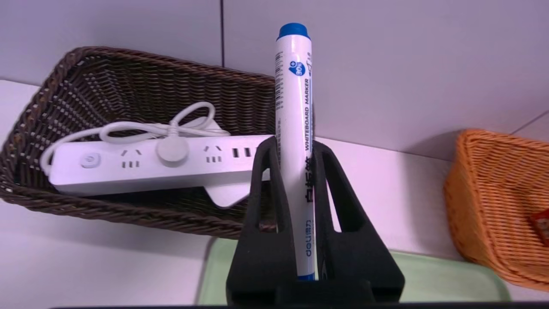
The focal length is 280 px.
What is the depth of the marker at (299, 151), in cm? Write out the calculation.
Physical size ≈ 1.5 cm
Edge pixels: (278, 152), (312, 151)
Size in pixels = sqrt((312 - 278)^2 + (152 - 151)^2) = 34 px
Depth = focal length * physical size / size in pixels = 280 * 1.5 / 34 = 12.4 cm
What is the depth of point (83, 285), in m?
0.300
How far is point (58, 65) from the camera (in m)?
0.310
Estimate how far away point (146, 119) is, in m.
0.406
